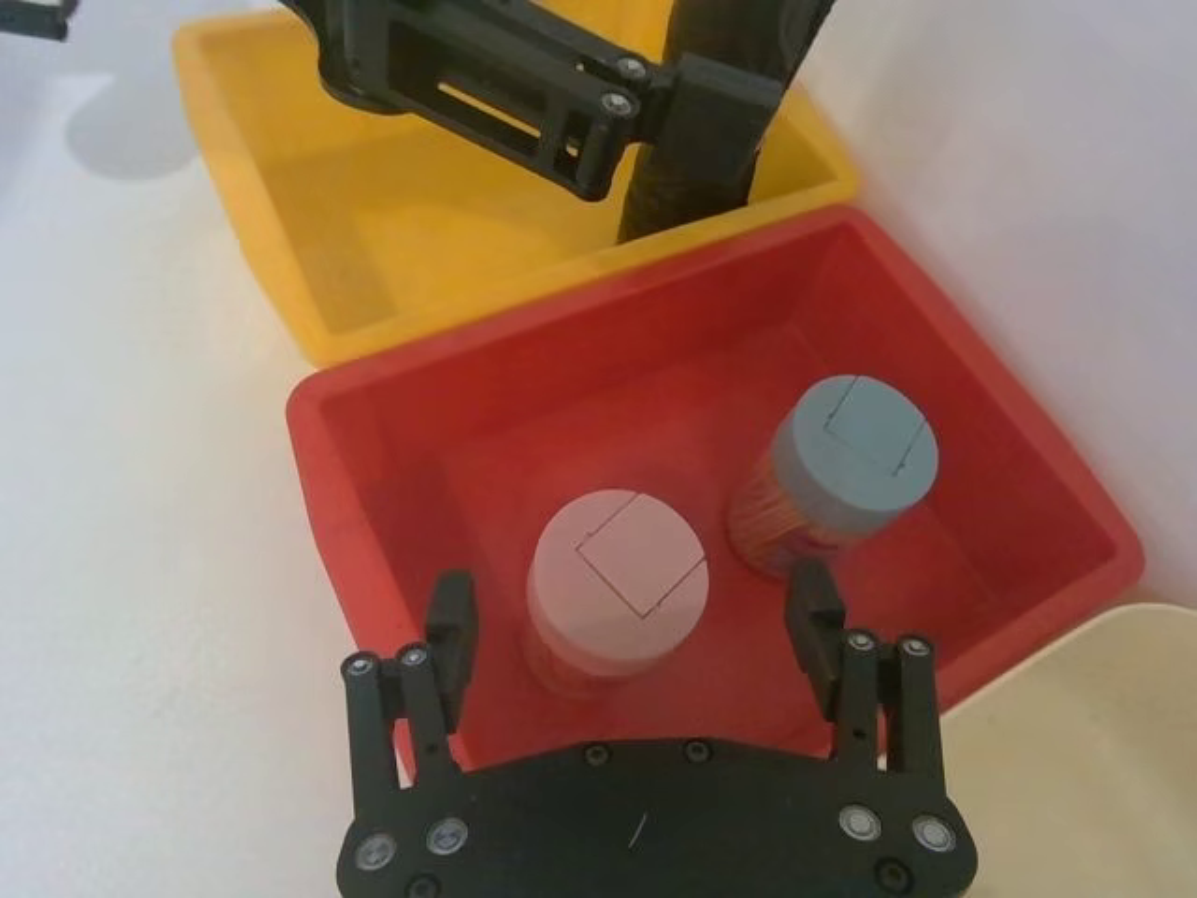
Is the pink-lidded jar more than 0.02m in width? yes
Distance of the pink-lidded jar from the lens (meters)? 0.202
